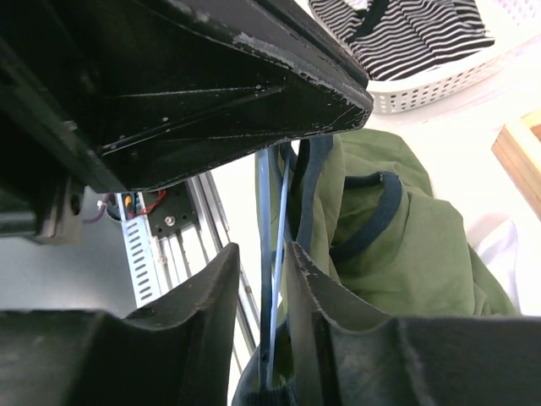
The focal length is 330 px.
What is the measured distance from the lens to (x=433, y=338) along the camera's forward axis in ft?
0.106

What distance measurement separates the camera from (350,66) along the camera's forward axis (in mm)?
96

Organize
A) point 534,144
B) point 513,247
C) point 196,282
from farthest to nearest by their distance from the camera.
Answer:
1. point 534,144
2. point 513,247
3. point 196,282

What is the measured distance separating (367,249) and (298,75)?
0.781 feet

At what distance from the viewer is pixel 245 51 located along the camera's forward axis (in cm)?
7.2

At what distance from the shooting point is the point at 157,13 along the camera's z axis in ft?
0.206

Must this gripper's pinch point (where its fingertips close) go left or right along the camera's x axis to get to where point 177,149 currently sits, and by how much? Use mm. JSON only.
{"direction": "left", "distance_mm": 25}

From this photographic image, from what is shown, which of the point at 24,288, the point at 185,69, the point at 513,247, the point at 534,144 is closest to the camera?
the point at 185,69

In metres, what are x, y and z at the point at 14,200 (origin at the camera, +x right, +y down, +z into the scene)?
(-0.057, -0.001, 0.073)

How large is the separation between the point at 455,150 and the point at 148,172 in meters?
0.376

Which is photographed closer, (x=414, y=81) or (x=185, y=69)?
(x=185, y=69)

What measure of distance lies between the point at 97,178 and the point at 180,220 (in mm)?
372

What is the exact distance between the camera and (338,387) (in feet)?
0.186

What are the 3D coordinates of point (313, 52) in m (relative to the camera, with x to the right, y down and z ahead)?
(0.011, -0.038, 0.082)

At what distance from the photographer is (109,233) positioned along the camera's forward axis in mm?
493

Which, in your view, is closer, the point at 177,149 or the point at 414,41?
the point at 177,149

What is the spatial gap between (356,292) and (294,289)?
0.205 m

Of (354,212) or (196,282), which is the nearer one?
(196,282)

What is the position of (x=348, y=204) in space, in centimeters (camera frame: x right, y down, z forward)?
(7.6, -0.2, 32.3)

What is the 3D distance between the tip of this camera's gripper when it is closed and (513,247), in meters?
0.247

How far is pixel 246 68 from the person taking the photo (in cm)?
7.9

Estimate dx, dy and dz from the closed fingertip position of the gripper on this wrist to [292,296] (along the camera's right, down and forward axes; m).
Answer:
(0.011, 0.011, -0.034)

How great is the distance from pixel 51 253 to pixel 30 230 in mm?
531

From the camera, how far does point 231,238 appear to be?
0.431 m

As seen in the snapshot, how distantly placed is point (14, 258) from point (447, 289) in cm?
63.0

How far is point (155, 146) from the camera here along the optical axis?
9.9 cm

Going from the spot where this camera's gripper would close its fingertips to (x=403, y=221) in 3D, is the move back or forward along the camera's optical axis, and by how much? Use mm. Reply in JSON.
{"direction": "forward", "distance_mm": 135}
